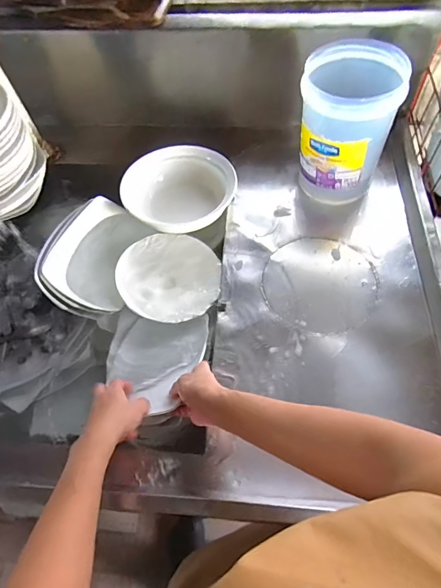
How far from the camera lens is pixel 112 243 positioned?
2.508ft

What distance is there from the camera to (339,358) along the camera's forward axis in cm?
59.4

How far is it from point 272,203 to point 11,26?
0.622m

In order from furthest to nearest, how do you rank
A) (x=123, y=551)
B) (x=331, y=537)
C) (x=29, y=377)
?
(x=123, y=551), (x=29, y=377), (x=331, y=537)

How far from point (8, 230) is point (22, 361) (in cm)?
22.0

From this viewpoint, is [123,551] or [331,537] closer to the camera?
[331,537]

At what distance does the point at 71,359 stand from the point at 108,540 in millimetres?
803

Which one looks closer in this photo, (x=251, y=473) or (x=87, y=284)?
(x=251, y=473)

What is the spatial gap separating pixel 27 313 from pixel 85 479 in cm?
39.0

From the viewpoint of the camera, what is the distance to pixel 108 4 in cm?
68.2

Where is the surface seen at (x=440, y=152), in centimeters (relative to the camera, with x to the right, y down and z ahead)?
(39.2, -25.3, 67.8)

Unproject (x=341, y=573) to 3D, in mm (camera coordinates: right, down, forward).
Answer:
(65, 149, 203)

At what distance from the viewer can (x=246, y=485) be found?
504 millimetres

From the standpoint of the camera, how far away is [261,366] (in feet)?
1.955

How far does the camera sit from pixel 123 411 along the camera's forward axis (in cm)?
49.2

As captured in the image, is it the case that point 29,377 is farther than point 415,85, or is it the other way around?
point 415,85

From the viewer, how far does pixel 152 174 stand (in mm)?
790

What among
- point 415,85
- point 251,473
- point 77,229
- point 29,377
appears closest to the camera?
point 251,473

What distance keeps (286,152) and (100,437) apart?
666 millimetres

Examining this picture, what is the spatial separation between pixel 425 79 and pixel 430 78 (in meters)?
0.015

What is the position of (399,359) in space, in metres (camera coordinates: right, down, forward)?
(0.275, 0.101, 0.586)

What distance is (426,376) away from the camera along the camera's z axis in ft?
1.849

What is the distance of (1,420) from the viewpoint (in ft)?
1.929
